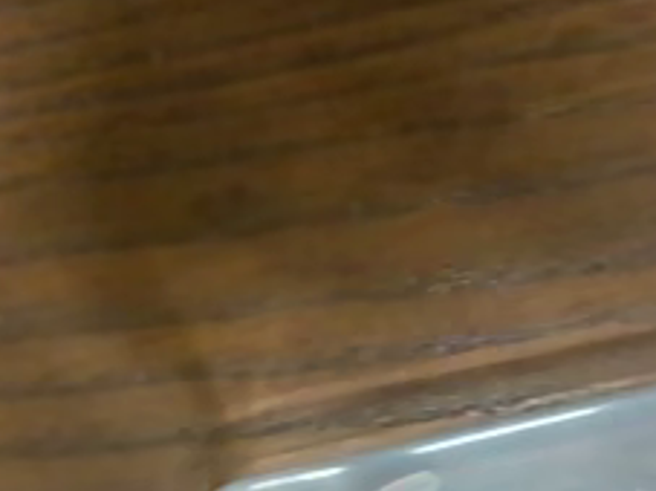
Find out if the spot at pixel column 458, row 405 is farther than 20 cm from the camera no
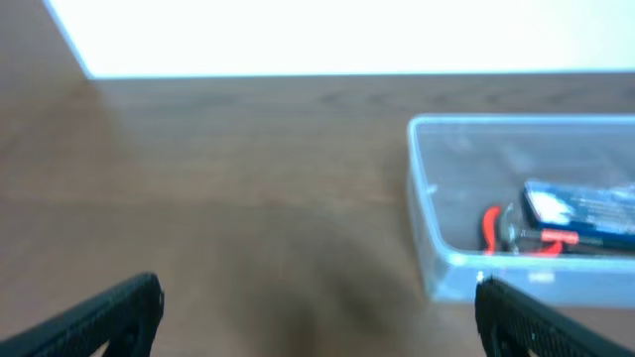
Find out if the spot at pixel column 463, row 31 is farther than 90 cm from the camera no
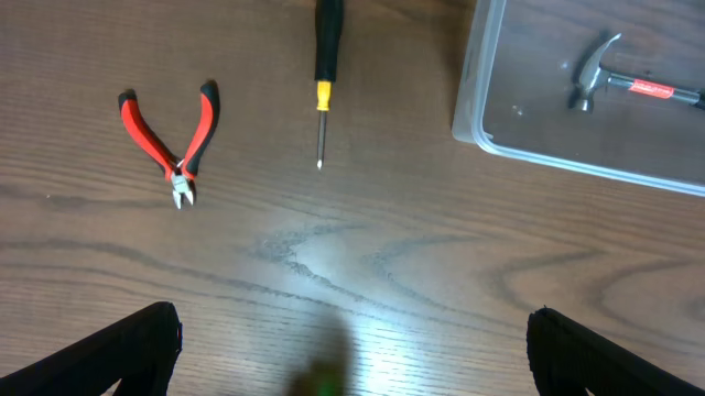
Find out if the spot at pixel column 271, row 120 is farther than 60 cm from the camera no
